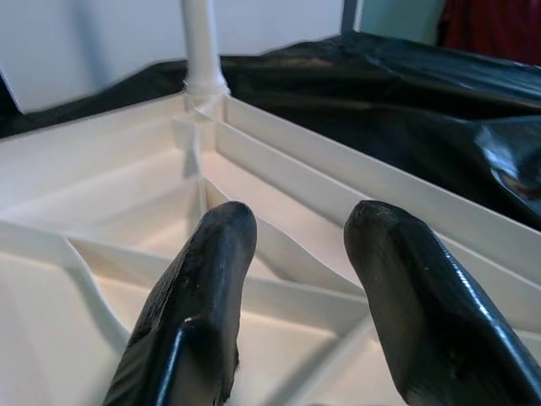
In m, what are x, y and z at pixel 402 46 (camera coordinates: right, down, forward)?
(0.302, -0.364, 0.798)

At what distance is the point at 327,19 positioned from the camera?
811 mm

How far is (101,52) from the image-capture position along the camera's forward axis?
48.0 cm

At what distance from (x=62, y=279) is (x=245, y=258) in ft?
0.47

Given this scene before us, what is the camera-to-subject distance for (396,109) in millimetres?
396

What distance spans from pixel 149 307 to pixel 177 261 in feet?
0.03

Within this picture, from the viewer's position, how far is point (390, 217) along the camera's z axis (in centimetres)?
7.9

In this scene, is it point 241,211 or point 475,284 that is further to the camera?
point 241,211

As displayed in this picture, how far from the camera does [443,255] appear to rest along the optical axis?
6.6 centimetres

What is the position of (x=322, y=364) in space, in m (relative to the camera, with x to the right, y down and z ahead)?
(0.021, 0.071, 0.148)

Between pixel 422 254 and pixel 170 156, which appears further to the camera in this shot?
pixel 170 156

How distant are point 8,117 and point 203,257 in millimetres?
498

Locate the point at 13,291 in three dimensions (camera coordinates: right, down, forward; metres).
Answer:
(-0.131, 0.045, 0.172)

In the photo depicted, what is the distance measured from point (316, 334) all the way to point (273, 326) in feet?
0.07

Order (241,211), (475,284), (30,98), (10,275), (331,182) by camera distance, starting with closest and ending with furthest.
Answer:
(475,284), (241,211), (10,275), (331,182), (30,98)

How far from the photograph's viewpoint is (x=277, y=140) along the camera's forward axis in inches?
11.31

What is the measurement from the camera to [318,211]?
24.6 centimetres

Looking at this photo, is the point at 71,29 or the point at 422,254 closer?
the point at 422,254

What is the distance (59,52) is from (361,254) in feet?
1.69

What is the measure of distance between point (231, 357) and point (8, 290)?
0.16 m

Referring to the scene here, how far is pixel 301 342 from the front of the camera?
0.16 metres

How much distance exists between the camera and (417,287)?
0.207ft

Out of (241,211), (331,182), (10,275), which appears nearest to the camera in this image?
(241,211)
